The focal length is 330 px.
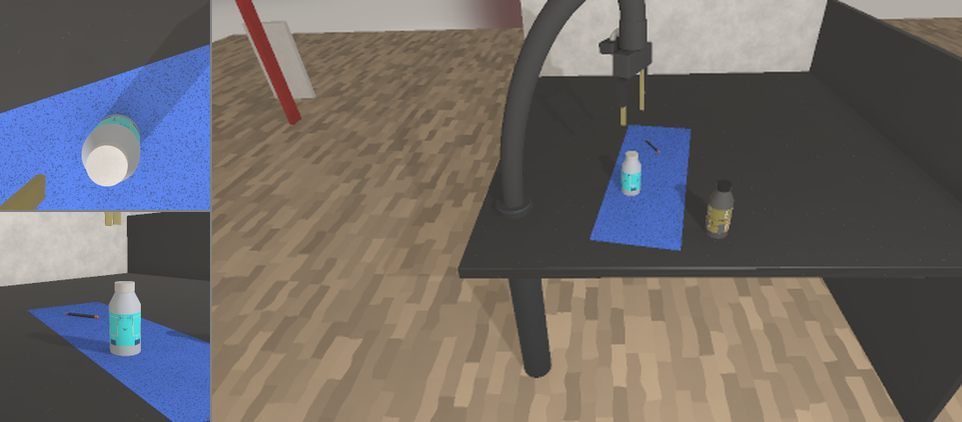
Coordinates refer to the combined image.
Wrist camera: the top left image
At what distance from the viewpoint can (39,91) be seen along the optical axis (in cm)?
34.8

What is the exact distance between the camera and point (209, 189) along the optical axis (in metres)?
0.339

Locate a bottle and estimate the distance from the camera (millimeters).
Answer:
(112, 150), 236 millimeters

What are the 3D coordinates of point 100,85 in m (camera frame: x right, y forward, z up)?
(-0.004, 0.340, 0.021)

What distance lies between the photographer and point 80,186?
1.158 feet

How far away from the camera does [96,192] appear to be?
35.2 centimetres

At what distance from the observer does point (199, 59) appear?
12.88 inches

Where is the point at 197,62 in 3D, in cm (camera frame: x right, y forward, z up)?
(9.5, 32.8, 4.4)

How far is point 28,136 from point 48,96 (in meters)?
0.047

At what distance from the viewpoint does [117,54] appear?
336mm

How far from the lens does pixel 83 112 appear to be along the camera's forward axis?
13.58 inches

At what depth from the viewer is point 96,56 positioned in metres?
0.339
